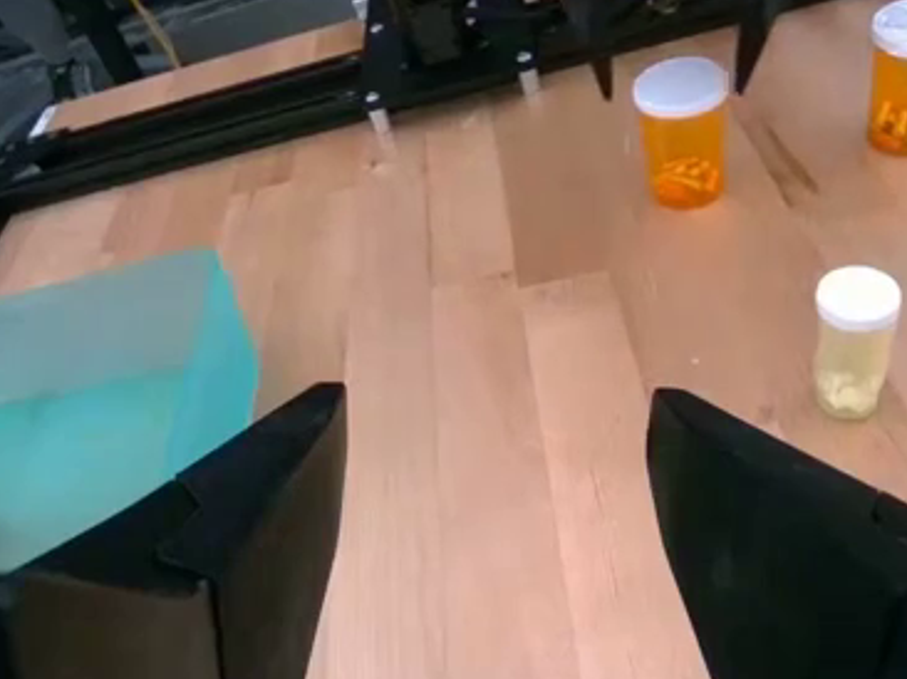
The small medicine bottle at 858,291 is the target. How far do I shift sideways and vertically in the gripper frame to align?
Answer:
right: 141mm, then down: 42mm
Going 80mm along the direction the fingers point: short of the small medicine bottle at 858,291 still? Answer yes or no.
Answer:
yes
